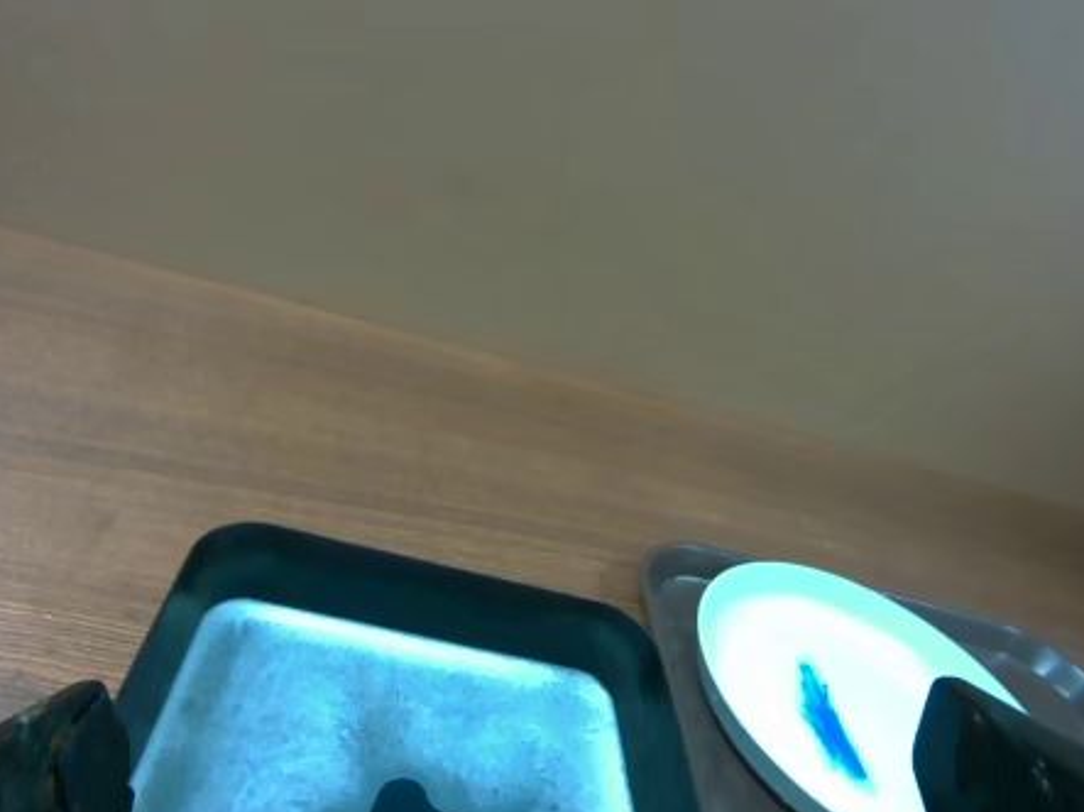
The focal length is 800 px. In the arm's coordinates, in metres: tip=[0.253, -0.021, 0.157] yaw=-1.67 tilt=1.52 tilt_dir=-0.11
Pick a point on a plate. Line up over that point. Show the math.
Plate: at (823, 661)
Spot straight below the gripper: below the picture
Offset right in the picture ≈ 0.220 m
Offset up in the picture ≈ 0.240 m
Picture right, in the arm's axes = (cos(yaw), sin(yaw)) = (cos(-1.67), sin(-1.67)) = (-0.099, -0.995)
Picture up, in the arm's axes = (-sin(yaw), cos(yaw)) = (0.995, -0.099)
Move = offset right × picture right + offset up × picture up = 0.220 × (-0.099, -0.995) + 0.240 × (0.995, -0.099) = (0.217, -0.243) m
New position = tip + move = (0.253, -0.021) + (0.217, -0.243) = (0.470, -0.264) m
Length of the move = √(0.217² + (-0.243)²) = 0.326 m
Lined up before moving (within 0.02 m)? 0.326 ≥ 0.02, so no
